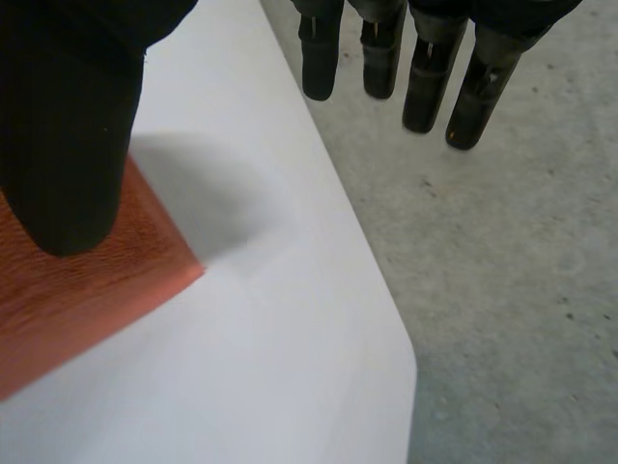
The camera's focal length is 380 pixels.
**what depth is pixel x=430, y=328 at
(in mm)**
564

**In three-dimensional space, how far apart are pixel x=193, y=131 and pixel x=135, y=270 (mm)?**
124

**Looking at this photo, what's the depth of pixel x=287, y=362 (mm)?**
258

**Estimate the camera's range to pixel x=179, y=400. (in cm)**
17.3

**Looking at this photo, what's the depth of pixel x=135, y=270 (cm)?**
18.0

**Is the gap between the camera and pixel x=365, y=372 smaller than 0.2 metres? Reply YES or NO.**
NO

